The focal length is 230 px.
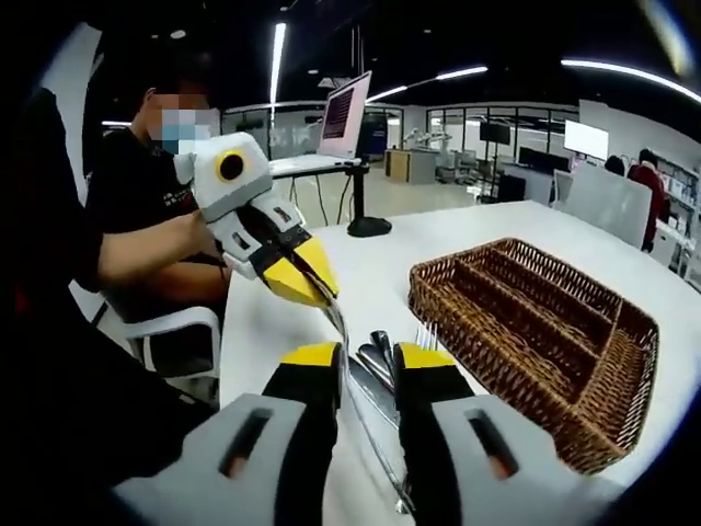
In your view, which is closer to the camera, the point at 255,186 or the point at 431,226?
the point at 255,186

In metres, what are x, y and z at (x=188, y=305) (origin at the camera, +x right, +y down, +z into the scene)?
(-0.380, 0.130, 0.394)

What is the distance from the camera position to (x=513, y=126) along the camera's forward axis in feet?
12.699

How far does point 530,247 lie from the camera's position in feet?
1.084

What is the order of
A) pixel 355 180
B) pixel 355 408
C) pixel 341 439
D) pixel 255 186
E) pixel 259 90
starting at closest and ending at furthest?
pixel 341 439
pixel 355 408
pixel 255 186
pixel 355 180
pixel 259 90

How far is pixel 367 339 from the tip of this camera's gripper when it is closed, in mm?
127

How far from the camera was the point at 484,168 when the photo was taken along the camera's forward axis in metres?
4.135

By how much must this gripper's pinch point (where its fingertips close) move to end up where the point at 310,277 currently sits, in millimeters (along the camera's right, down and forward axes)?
(-45, -35, 22)

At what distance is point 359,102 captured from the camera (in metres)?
0.521

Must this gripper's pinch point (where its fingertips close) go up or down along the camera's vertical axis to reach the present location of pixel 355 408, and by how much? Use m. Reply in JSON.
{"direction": "down", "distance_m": 0.085}

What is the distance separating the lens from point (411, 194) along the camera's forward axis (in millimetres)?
3968

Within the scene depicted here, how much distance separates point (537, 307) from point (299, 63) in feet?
16.434

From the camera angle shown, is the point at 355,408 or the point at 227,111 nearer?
the point at 355,408

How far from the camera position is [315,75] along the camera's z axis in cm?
402.7

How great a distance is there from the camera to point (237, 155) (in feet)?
0.526

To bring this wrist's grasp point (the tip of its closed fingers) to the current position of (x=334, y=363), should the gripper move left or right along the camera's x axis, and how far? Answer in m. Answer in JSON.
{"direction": "left", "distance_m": 0.023}

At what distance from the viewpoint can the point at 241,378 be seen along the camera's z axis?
0.184 meters

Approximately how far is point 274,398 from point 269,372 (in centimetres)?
16.8

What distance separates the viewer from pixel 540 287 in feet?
0.829

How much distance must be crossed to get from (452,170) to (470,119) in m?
1.585

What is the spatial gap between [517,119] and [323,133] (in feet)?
17.211

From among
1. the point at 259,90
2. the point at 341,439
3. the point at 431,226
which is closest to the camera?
the point at 341,439

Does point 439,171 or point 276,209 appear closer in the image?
point 276,209

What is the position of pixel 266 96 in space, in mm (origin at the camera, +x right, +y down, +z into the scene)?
(-2387, -3751, 4598)

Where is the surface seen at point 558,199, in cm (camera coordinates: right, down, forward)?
(183.4, -43.3, 156.1)

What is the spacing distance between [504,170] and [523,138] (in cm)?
122.2

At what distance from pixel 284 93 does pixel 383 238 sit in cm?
609.7
